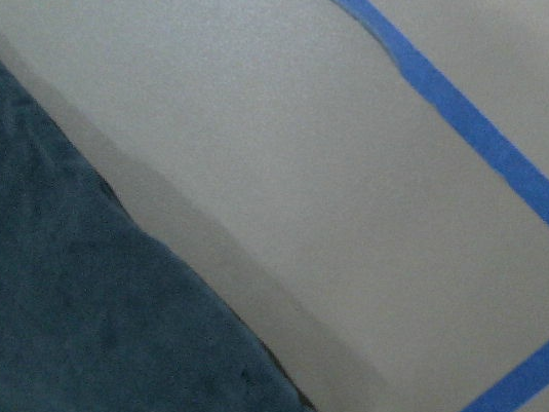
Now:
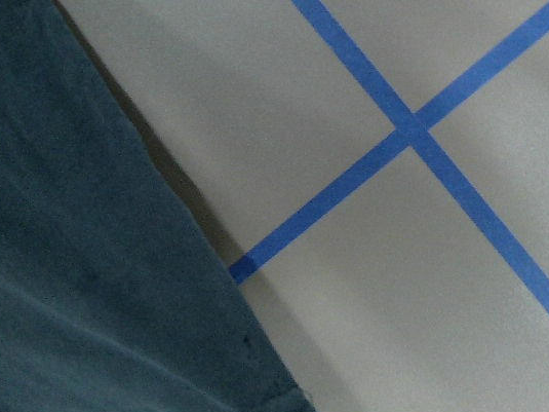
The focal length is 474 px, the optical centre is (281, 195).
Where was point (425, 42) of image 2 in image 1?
out of view
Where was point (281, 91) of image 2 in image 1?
[430, 237]
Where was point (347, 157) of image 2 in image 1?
[536, 333]
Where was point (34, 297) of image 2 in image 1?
out of view
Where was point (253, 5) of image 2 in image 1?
[386, 122]
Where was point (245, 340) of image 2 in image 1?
moved
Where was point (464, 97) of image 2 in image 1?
out of view
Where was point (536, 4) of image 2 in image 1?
out of view
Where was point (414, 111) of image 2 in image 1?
out of view
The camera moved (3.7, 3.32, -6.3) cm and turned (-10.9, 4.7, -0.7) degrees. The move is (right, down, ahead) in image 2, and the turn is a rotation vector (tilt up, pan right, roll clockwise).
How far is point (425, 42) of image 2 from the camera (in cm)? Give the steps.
Match in image 1: out of view, so can't triangulate
Estimated depth ≈ 21.7 cm
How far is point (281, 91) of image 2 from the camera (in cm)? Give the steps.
Match in image 1: (430, 237)
Lens distortion: small
With the camera's turn undone = (430, 237) rotated by (10.9, -4.7, 0.7) degrees = (388, 148)
Parallax in x = 388 − 281 = 107 px
Pixels from centre = 388 − 281 = 107 px
Depth = (focal length × move right − pixels from centre × move ahead) ÷ parallax = (474 × 3.7 − 107 × (-6.3)) ÷ 107 = (1753.8 − (-674.1)) ÷ 107 = 2427.9 ÷ 107 = 22.7 cm
